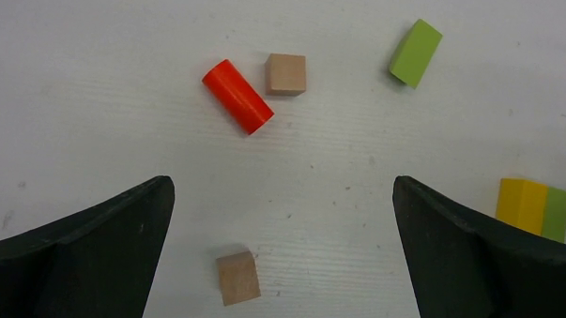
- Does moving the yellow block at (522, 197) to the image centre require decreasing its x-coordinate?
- Yes
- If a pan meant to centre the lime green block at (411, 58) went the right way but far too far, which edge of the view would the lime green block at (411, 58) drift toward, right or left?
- Left
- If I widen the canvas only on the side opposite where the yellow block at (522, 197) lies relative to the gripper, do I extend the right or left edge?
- Left
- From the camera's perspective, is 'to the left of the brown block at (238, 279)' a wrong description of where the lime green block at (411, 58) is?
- Yes
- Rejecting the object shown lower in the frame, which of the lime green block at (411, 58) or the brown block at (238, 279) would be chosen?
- The lime green block
